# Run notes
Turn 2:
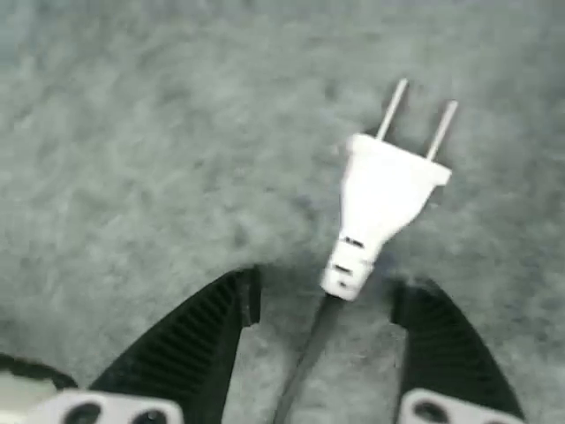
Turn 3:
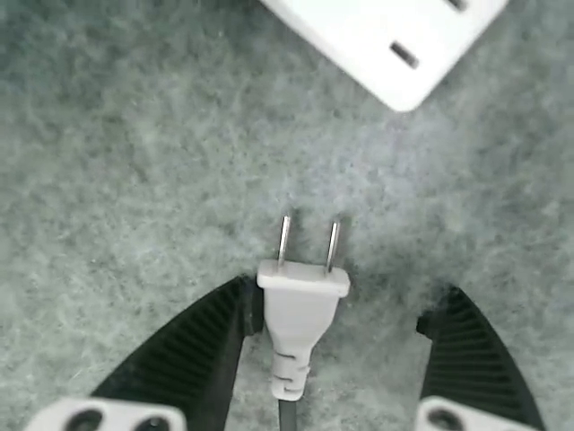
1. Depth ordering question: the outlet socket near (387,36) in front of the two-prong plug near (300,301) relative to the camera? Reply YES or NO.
YES
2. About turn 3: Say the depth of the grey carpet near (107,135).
10cm
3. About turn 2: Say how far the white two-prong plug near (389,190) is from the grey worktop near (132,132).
7cm
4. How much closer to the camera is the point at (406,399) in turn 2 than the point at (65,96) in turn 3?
2cm
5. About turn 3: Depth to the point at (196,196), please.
11cm
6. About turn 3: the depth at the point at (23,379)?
13cm
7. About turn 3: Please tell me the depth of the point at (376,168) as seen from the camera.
11cm
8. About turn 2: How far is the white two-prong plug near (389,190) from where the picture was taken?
11cm
